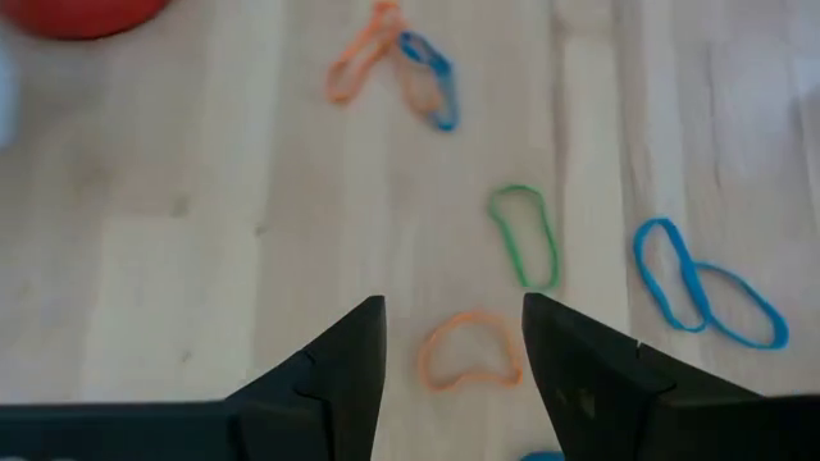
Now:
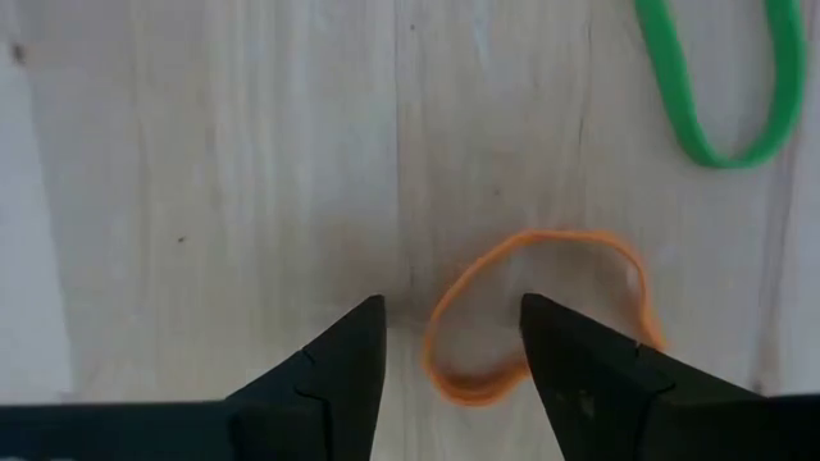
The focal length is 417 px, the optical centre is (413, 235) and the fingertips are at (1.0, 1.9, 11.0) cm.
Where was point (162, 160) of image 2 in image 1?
[309, 281]
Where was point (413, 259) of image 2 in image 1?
[415, 329]
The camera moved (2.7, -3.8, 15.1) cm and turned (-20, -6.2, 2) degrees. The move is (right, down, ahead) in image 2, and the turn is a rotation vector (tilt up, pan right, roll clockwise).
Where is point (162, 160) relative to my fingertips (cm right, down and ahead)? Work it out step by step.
In image 1: (309, 281)
Lens distortion: small
Corrected for the turn = (309, 281) rotated by (20, 6.2, -2) degrees = (354, 137)
Disparity in x = 354 − 162 = 192 px
Pixels from centre = 354 − 413 = -59 px
Depth = (focal length × move right − pixels from centre × move ahead) / disparity = (417 × 2.7 − (-59) × 15.1) / 192 = (1125.9 − (-890.9)) / 192 = 2016.8 / 192 = 10.5 cm
Right of the camera = (x − centre x) × depth / focal length = (162 − 413) × 10.5 / 417 = -6.3 cm
Down from the camera = (y − centre y) × depth / focal length = (160 − 235) × 10.5 / 417 = -1.9 cm
Offset = (right, down, depth) − fingertips = (-6.3, -1.9, 10.5) − (1.0, 1.9, 11.0) = (-7.3, -3.8, -0.5) cm
Would closing now pinch that exact spot? no
